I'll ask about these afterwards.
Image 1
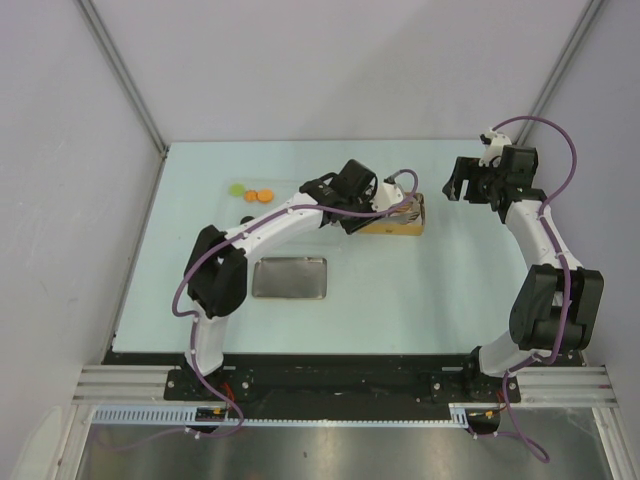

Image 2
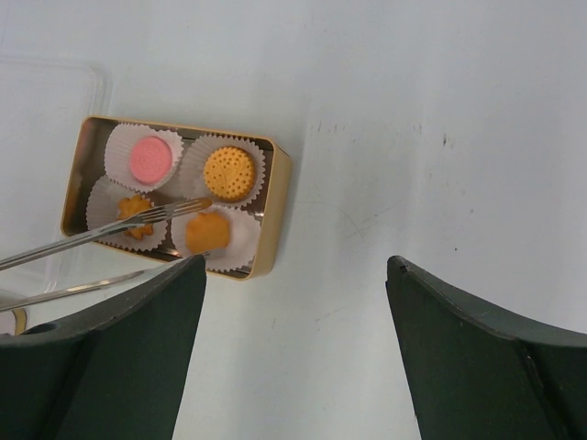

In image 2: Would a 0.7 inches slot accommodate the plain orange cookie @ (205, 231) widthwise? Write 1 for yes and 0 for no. 0
